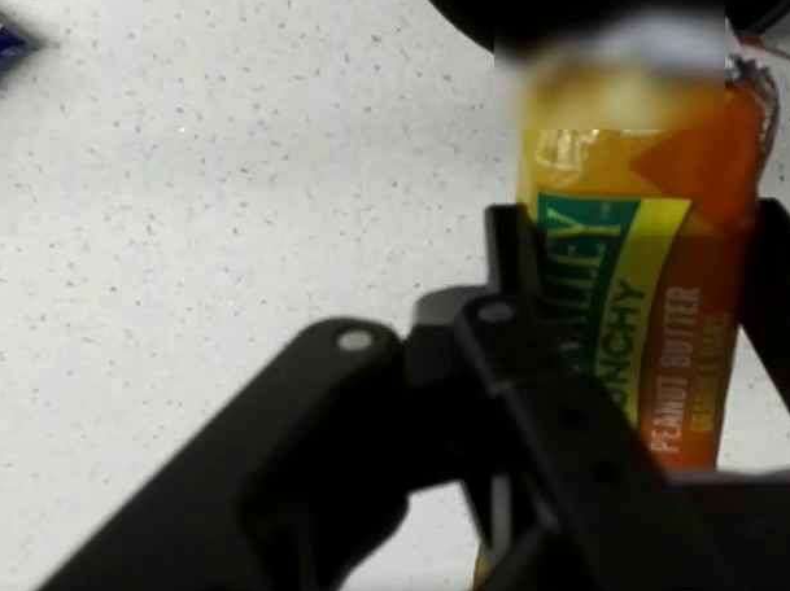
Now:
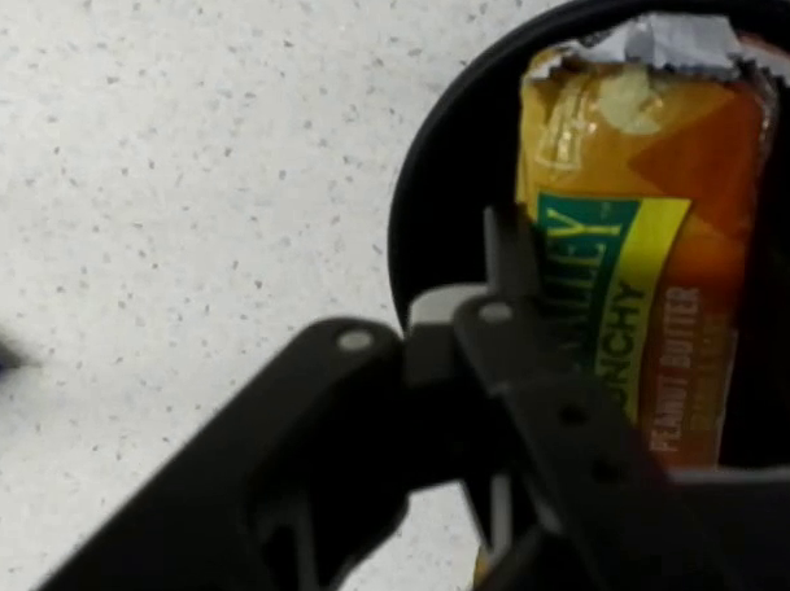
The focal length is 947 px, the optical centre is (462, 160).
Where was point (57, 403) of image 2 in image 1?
[78, 82]
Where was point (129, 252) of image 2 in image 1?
out of view
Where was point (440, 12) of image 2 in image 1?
out of view
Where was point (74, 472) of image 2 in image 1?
[99, 148]
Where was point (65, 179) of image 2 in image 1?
out of view
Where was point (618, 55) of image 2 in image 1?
on the gripper
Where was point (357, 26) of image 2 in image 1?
out of view
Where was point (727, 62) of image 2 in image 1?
on the gripper
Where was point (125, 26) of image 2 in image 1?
out of view
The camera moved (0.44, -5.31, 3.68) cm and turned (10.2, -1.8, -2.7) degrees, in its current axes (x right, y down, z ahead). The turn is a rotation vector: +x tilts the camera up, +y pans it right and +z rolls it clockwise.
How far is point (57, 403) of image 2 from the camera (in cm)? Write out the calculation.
Same point in image 1: (78, 82)
Lens distortion: small
With the camera's turn undone = (78, 82) rotated by (-10.2, 1.8, 2.7) degrees = (113, 234)
Disparity in y = 234 − 403 = -169 px
Pixels from centre = 234 − 160 = 74 px
Depth = (focal length × move down − pixels from centre × move ahead) / disparity = (947 × (-5.31) − 74 × 3.68) / (-169) = (-5028.57 − 272.32) / (-169) = -5300.89 / (-169) = 31.4 cm
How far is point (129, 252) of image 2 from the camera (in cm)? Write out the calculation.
Same point in image 1: out of view, so can't triangulate
Depth ≈ 28.6 cm
